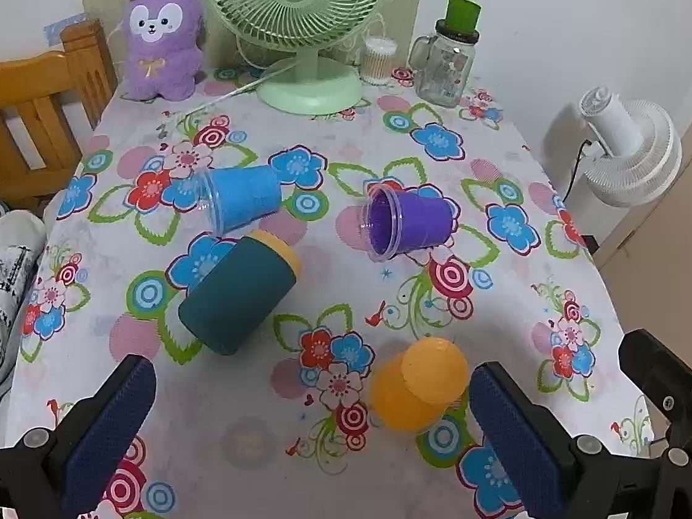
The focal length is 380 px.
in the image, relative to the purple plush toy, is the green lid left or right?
right
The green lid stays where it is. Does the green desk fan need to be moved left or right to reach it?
right
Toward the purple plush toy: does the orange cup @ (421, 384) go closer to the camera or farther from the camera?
farther
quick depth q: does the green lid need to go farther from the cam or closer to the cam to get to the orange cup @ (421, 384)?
closer
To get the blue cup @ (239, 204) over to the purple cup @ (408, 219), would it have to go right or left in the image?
right
